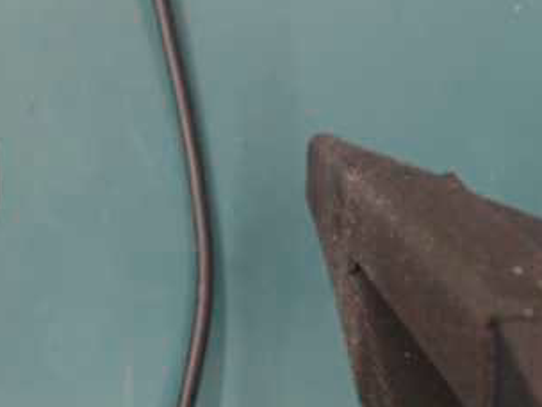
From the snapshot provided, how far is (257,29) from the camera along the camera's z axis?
0.234 metres

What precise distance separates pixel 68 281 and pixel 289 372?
4.6cm

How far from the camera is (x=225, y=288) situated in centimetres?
22.7

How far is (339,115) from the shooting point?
0.235m

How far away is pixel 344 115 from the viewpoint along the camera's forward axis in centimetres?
23.5

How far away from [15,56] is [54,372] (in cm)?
6.2

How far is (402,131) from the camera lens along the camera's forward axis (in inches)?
9.31

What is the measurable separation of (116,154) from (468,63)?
0.074m

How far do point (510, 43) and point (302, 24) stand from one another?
0.142ft

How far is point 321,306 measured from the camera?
9.04 inches

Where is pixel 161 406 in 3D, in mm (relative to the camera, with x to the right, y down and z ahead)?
(-21, 39, 222)

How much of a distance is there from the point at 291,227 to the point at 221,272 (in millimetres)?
16

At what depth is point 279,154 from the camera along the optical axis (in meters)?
0.232

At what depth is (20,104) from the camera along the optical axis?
22.5cm

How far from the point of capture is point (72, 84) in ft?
0.744

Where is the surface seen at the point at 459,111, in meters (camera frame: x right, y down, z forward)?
(0.038, -0.019, 0.239)

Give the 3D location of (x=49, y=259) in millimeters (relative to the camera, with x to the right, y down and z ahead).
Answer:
(-43, 11, 222)

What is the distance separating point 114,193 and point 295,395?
5.2 centimetres
